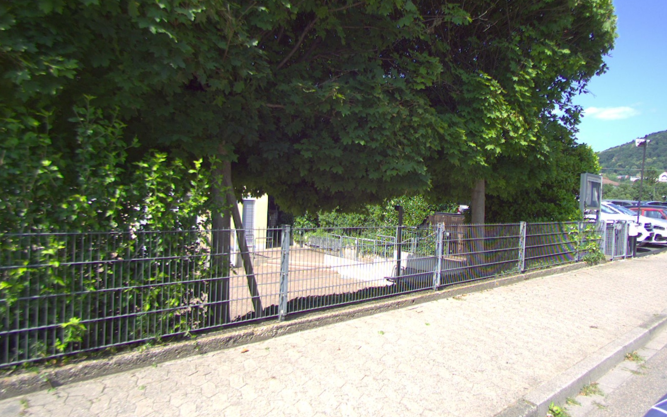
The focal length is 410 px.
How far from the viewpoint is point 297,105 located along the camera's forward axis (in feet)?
13.3

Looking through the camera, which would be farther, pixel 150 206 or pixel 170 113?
pixel 170 113

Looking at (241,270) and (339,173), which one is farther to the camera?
(241,270)

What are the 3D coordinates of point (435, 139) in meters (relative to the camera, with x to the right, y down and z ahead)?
(1.36, -0.88, 5.44)

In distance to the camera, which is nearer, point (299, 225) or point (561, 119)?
point (561, 119)

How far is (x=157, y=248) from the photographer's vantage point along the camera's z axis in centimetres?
325

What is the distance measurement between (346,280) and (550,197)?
28.4 feet

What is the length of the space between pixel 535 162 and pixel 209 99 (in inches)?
237

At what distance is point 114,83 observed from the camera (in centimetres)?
316

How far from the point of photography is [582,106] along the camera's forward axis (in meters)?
8.38

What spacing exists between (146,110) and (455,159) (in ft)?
14.8

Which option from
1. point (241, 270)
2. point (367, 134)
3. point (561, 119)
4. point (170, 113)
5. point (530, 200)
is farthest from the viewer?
point (241, 270)

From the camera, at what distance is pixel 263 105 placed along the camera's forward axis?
4414 millimetres

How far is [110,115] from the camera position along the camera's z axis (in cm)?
317

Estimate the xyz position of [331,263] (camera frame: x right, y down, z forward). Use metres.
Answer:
(-0.07, 2.27, 17.72)

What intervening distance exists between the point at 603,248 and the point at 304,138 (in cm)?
857

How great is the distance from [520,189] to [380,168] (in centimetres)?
447

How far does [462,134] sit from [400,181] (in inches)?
57.7

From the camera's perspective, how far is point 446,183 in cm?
779

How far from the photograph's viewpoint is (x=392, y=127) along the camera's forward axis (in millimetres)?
4796

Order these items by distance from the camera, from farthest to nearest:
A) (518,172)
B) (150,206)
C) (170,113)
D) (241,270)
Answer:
(241,270) → (518,172) → (170,113) → (150,206)

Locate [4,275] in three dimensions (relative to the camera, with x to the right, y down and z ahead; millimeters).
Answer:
(-2133, 416, 2675)

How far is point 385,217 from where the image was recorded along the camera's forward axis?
18899 millimetres
